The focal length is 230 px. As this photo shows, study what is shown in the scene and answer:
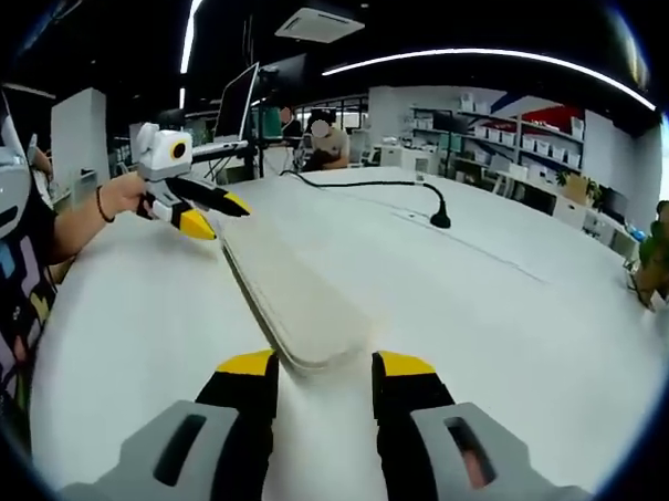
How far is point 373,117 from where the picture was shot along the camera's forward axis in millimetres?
5235

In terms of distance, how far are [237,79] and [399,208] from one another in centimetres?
69.2

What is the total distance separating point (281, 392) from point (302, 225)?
0.26 metres

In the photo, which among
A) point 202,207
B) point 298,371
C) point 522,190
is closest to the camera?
point 298,371

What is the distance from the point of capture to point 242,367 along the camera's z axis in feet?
0.28

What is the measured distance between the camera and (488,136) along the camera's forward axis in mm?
3451

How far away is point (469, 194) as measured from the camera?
635 millimetres

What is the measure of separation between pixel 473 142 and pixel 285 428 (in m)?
5.13

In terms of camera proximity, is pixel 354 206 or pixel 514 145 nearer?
pixel 354 206

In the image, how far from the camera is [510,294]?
0.664 feet

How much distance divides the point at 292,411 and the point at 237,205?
0.27m

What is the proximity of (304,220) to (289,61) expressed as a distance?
1832 mm

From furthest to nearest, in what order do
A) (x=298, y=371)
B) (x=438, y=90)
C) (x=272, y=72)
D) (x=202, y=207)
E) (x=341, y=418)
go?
(x=438, y=90)
(x=272, y=72)
(x=202, y=207)
(x=298, y=371)
(x=341, y=418)

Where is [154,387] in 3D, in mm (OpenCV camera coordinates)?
(-119, 93, 100)

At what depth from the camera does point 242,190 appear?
0.55 m

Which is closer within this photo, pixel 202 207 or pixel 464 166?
pixel 202 207

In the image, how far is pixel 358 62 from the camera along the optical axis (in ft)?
11.24

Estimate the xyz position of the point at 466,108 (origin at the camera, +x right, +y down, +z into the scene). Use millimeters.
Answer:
(2740, -2891, 3588)

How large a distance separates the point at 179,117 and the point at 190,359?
4081mm

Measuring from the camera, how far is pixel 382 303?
197mm

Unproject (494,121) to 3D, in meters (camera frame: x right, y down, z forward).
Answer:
(3.184, -2.520, 3.254)

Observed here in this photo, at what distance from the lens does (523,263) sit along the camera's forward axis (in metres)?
0.26
